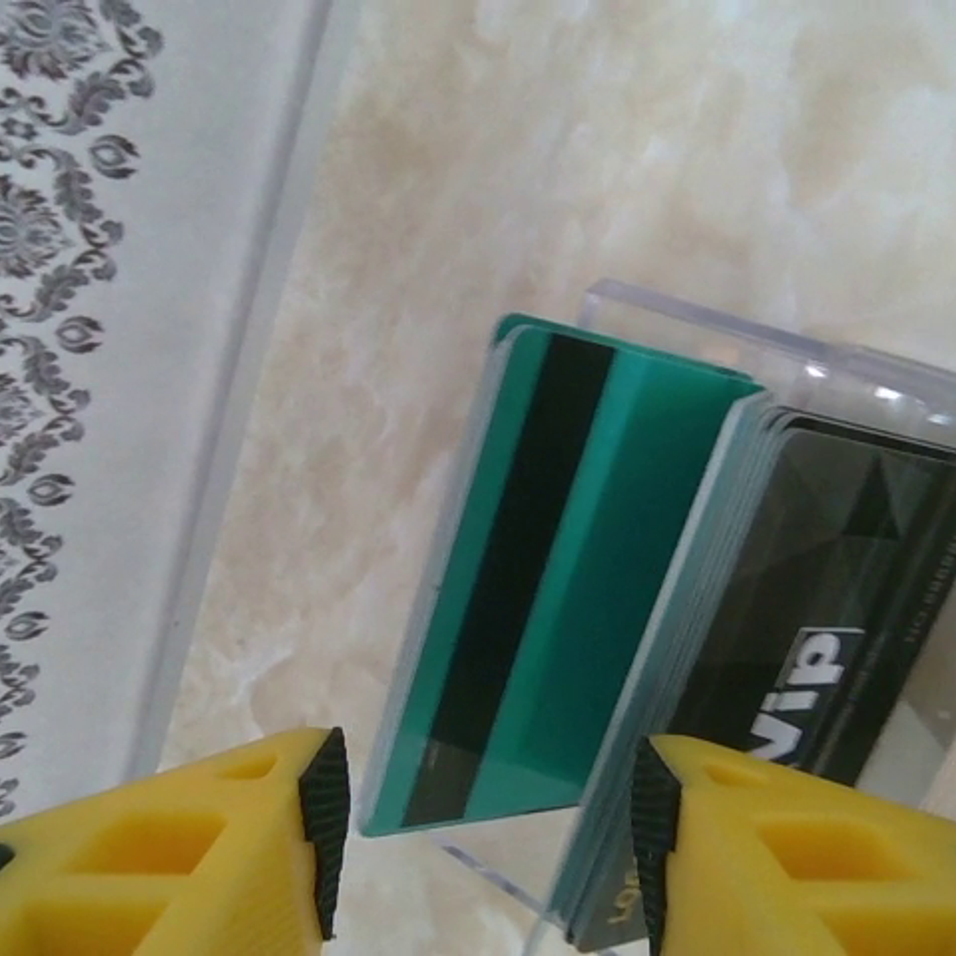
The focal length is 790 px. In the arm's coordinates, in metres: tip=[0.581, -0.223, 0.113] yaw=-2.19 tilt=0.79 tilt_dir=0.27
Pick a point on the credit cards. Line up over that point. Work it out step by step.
Credit cards: pixel (716, 600)
Where the gripper would land: (586, 727)
Offset right in the image ≈ 0.018 m
Offset up in the image ≈ 0.019 m
Image right, in the arm's axes = (cos(yaw), sin(yaw)) = (cos(-2.19), sin(-2.19)) = (-0.580, -0.814)
Image up, in the arm's axes = (-sin(yaw), cos(yaw)) = (0.814, -0.580)
Move = offset right × image right + offset up × image up = 0.018 × (-0.580, -0.814) + 0.019 × (0.814, -0.580) = (0.005, -0.026) m
Target = tip + move = (0.581, -0.223) + (0.005, -0.026) = (0.586, -0.249) m
Distance to move = √(0.005² + (-0.026)²) = 0.026 m
Lined up before moving (within 0.02 m)? 0.026 ≥ 0.02, so no
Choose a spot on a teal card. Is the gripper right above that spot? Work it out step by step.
Teal card: pixel (550, 578)
Where the gripper would land: (586, 727)
Offset right in the image ≈ -0.011 m
Offset up in the image ≈ 0.019 m
Image right, in the arm's axes = (cos(yaw), sin(yaw)) = (cos(-2.19), sin(-2.19)) = (-0.580, -0.814)
Image up, in the arm's axes = (-sin(yaw), cos(yaw)) = (0.814, -0.580)
Move = offset right × image right + offset up × image up = -0.011 × (-0.580, -0.814) + 0.019 × (0.814, -0.580) = (0.022, -0.002) m
Target = tip + move = (0.581, -0.223) + (0.022, -0.002) = (0.603, -0.225) m
Distance to move = √(0.022² + (-0.002)²) = 0.022 m
Lined up (within 0.02 m)? 0.022 ≥ 0.02, so no
